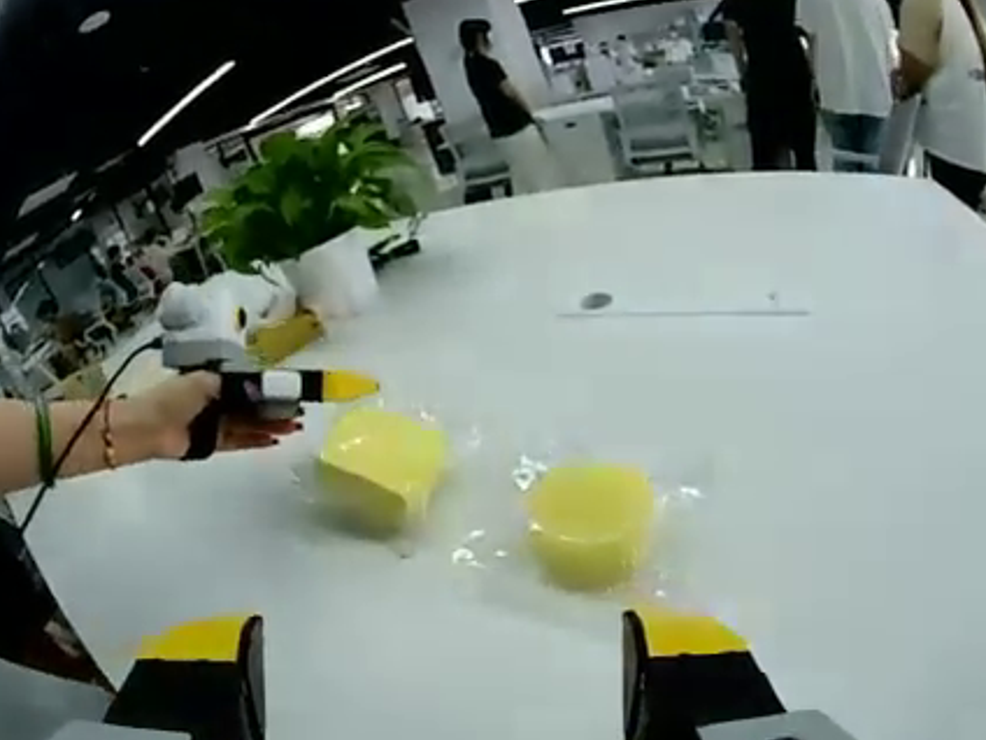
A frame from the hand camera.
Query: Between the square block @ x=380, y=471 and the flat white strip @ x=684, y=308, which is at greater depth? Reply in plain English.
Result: Of the two, the square block @ x=380, y=471 and the flat white strip @ x=684, y=308, the farther is the flat white strip.
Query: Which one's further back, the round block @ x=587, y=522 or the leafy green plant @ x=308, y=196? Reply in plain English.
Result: Comparing the leafy green plant @ x=308, y=196 and the round block @ x=587, y=522, the more distant object is the leafy green plant.
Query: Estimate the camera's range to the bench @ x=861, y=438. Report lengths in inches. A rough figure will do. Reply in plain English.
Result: The bench @ x=861, y=438 lies at roughly 11 inches from the camera.
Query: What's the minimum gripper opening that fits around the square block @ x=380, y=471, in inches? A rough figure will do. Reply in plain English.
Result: Measured across, the square block @ x=380, y=471 comes to 4 inches.
